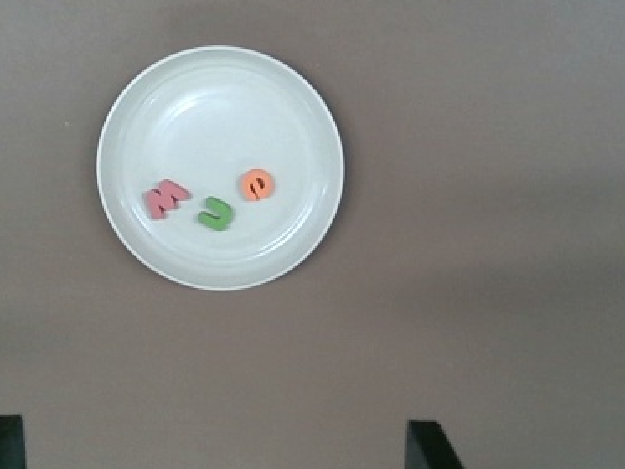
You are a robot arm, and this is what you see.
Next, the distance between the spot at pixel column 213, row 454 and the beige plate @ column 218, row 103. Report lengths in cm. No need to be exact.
32 cm.
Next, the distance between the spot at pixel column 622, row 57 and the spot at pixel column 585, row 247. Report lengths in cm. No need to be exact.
16 cm.
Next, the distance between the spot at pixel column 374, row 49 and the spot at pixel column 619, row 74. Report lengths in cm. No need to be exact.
20 cm.
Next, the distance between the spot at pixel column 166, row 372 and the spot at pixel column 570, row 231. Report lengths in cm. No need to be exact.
37 cm.
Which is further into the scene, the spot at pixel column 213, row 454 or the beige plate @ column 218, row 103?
The spot at pixel column 213, row 454.
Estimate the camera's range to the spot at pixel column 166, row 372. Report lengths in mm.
580 mm.
